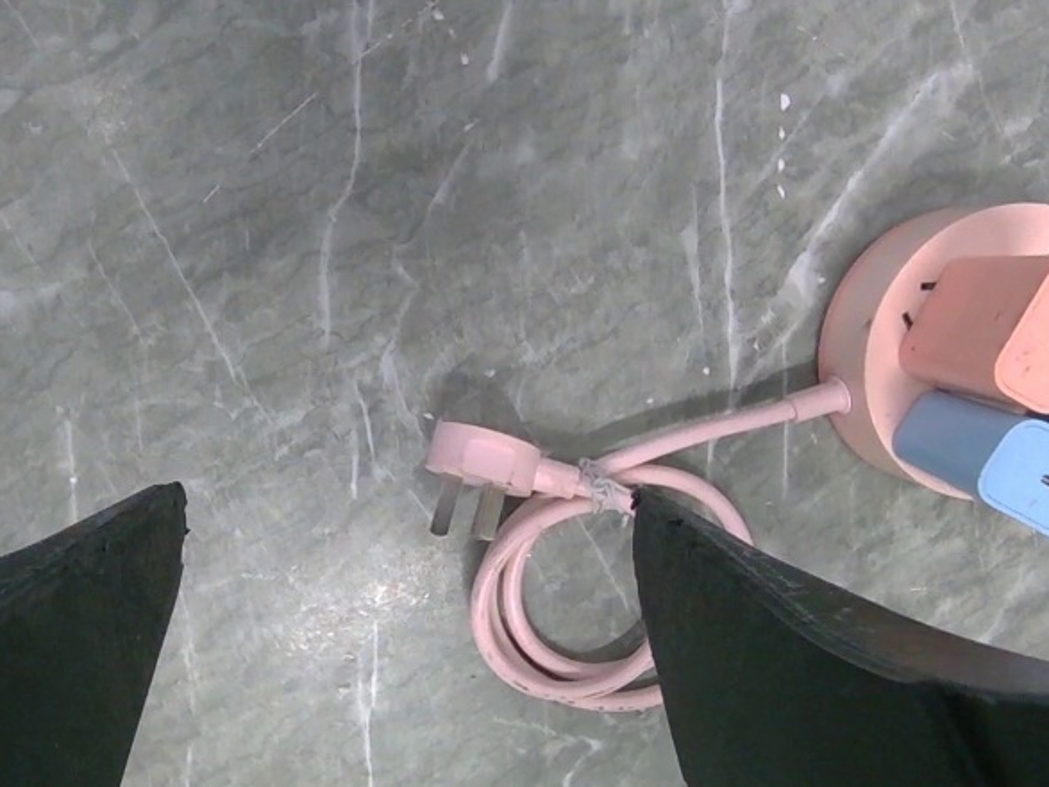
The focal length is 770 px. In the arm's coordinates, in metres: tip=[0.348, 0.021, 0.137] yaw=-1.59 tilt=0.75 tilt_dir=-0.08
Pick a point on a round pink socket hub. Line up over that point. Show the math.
Round pink socket hub: at (1010, 229)
Spot straight below the gripper: (399, 410)
Error right in the picture ≈ 0.198 m
Error up in the picture ≈ 0.065 m
Picture right, in the arm's axes = (cos(yaw), sin(yaw)) = (cos(-1.59), sin(-1.59)) = (-0.019, -1.000)
Picture up, in the arm's axes = (-sin(yaw), cos(yaw)) = (1.000, -0.019)
Move = error right · picture right + error up · picture up = 0.198 · (-0.019, -1.000) + 0.065 · (1.000, -0.019) = (0.061, -0.199) m
Target = tip + move = (0.348, 0.021) + (0.061, -0.199) = (0.409, -0.178) m
Length of the move = √(0.061² + (-0.199)²) = 0.208 m
Already lined up (within 0.02 m)? 0.208 ≥ 0.02, so no
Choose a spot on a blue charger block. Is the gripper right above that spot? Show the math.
Blue charger block: at (999, 453)
Spot straight below the gripper: (399, 410)
Error right in the picture ≈ 0.169 m
Error up in the picture ≈ -0.002 m
Picture right, in the arm's axes = (cos(yaw), sin(yaw)) = (cos(-1.59), sin(-1.59)) = (-0.019, -1.000)
Picture up, in the arm's axes = (-sin(yaw), cos(yaw)) = (1.000, -0.019)
Move = error right · picture right + error up · picture up = 0.169 · (-0.019, -1.000) + (-0.002) · (1.000, -0.019) = (-0.005, -0.169) m
Target = tip + move = (0.348, 0.021) + (-0.005, -0.169) = (0.343, -0.148) m
Length of the move = √((-0.005)² + (-0.169)²) = 0.169 m
Lined up (within 0.02 m)? 0.169 ≥ 0.02, so no
